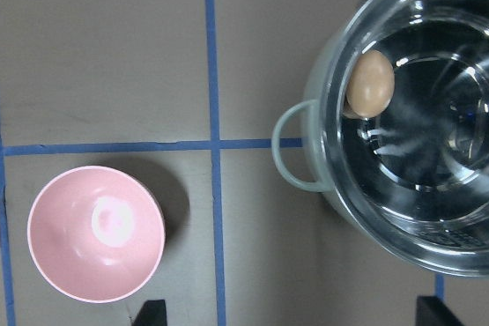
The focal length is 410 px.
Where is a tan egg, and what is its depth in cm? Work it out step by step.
Pixel: (370, 88)
Endpoints: (365, 117), (375, 50)
Apparent span = √((375 − 365)² + (117 − 50)²) = 68 px
Real span ≈ 6.0 cm
Distance = focal length × real span / apparent span = 410 × 6.0 / 68 = 36.2 cm
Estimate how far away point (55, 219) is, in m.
0.42
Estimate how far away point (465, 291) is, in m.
0.44
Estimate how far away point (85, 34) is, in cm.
43.7
